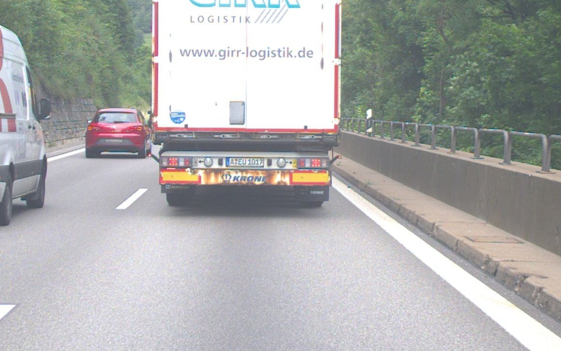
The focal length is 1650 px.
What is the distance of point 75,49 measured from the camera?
2447 inches

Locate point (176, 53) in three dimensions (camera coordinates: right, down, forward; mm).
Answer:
(-1362, -1581, 21465)

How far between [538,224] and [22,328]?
770 centimetres

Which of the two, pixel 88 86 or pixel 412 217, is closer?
pixel 412 217

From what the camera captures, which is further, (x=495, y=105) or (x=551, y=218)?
(x=495, y=105)

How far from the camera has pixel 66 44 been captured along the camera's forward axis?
6152 cm

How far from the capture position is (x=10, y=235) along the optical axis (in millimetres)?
18798

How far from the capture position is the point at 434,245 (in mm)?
18276

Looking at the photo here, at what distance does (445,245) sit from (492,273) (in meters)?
2.96

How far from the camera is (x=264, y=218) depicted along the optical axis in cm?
2209

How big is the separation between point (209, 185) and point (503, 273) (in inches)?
295

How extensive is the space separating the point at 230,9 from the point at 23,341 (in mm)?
11306

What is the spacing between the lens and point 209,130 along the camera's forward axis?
2144 centimetres

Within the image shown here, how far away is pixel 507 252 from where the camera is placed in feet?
52.4

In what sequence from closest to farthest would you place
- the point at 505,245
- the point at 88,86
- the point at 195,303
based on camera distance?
the point at 195,303 → the point at 505,245 → the point at 88,86

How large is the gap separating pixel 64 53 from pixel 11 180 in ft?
138

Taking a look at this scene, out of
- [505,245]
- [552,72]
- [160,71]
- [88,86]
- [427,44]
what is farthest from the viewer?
[427,44]

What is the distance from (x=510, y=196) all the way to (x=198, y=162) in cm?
449

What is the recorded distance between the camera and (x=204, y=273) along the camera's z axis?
1504 cm

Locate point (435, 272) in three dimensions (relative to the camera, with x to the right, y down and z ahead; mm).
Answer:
(1436, 890, 15333)

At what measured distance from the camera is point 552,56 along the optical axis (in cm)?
4534

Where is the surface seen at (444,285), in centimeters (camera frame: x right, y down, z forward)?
(142, 94, 1433)

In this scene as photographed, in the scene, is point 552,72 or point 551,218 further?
point 552,72
